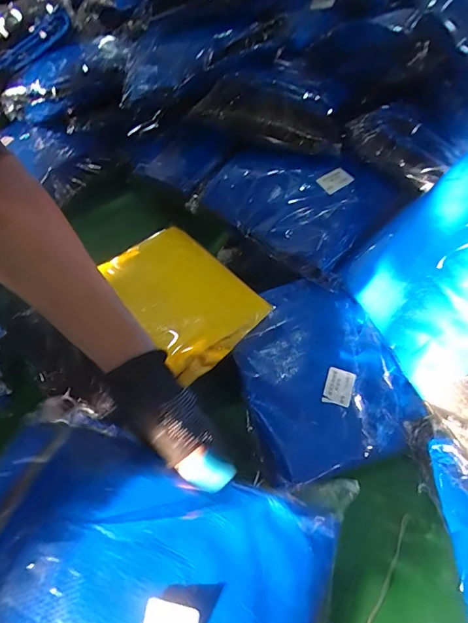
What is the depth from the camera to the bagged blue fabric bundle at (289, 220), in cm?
54.6
